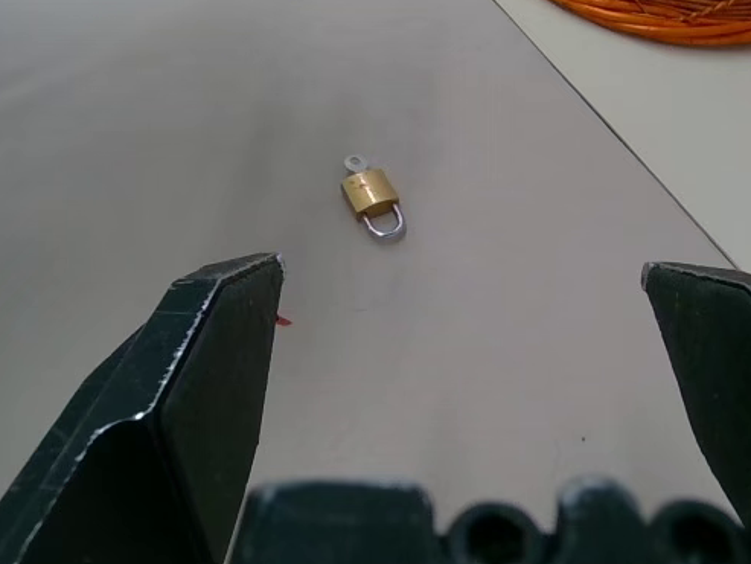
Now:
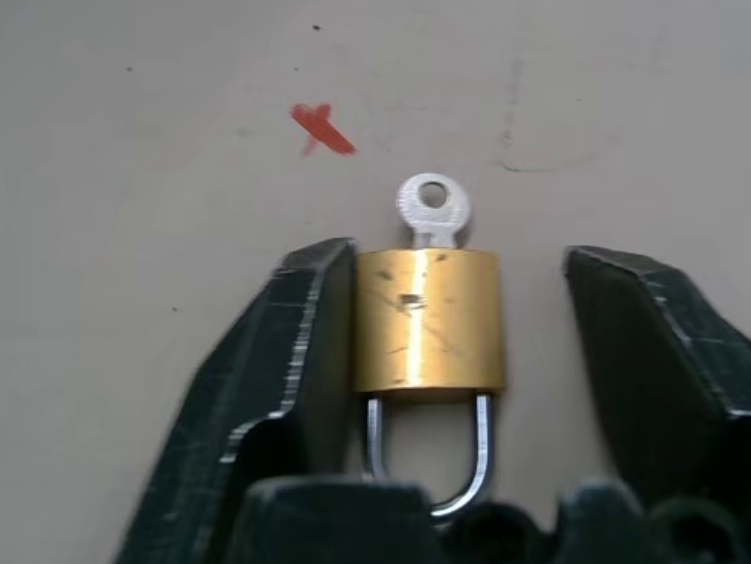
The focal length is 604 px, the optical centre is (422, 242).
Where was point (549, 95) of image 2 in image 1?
[363, 283]
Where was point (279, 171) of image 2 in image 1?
hidden
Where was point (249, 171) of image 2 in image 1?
hidden
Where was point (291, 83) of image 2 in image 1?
hidden
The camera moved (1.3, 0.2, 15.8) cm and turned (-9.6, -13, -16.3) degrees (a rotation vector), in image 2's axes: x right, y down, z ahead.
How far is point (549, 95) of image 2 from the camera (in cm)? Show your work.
Same point in image 1: (363, 283)
Lens distortion: small
With the camera's turn undone = (363, 283) rotated by (9.6, 13, 16.3) degrees = (504, 184)
Disparity in y = 184 − 95 = 89 px
Pixels from centre = 184 − 242 = -58 px
Depth = (focal length × move down − pixels from centre × move ahead) / disparity = (604 × 0.2 − (-58) × 15.8) / 89 = (120.8 − (-916.4)) / 89 = 1037.2 / 89 = 11.7 cm
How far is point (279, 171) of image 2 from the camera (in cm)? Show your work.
Same point in image 1: hidden, so can't triangulate
Depth ≈ 10.9 cm
